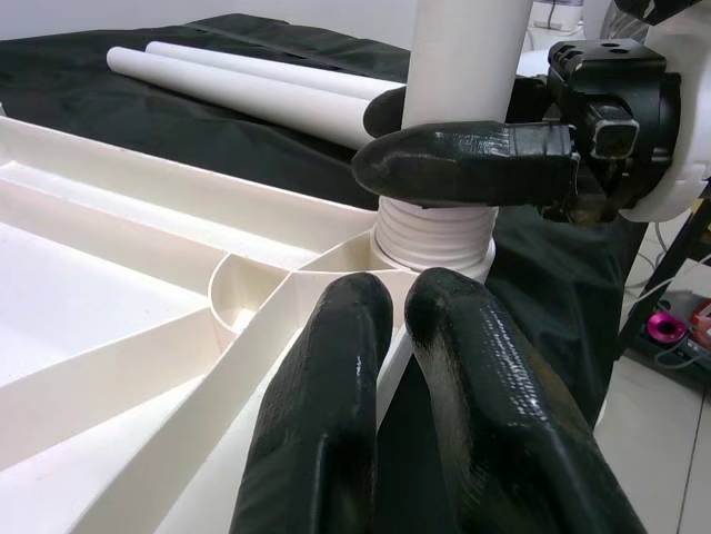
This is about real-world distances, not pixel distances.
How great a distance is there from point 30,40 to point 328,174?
0.372m

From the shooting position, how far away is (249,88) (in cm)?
36.3

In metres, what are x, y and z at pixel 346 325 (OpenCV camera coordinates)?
(-0.002, 0.010, 0.073)

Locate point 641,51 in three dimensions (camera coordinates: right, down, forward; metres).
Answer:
(0.090, -0.068, 0.140)

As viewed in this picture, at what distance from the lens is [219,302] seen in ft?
0.584

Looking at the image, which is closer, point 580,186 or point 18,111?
point 580,186

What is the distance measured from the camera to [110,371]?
15.0cm

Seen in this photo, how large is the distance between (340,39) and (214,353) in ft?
1.712

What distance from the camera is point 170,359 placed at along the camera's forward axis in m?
0.163

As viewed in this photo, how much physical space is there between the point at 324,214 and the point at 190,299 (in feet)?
0.252

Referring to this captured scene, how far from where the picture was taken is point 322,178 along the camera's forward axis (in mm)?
297

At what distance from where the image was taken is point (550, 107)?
0.582ft

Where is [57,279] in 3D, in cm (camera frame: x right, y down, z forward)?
(-14.8, 0.8, 21.5)

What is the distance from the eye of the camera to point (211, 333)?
171 mm

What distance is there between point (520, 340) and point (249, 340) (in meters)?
0.112

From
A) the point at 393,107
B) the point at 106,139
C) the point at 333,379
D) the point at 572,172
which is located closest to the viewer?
the point at 333,379

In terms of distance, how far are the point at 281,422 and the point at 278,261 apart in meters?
0.168

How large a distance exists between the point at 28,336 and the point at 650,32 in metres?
0.259

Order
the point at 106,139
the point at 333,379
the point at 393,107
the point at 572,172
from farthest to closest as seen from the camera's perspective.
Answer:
the point at 106,139, the point at 393,107, the point at 572,172, the point at 333,379

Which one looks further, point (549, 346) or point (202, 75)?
point (202, 75)

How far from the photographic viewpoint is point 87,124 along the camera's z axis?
1.094ft

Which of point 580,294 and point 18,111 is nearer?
point 580,294

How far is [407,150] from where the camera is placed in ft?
0.499
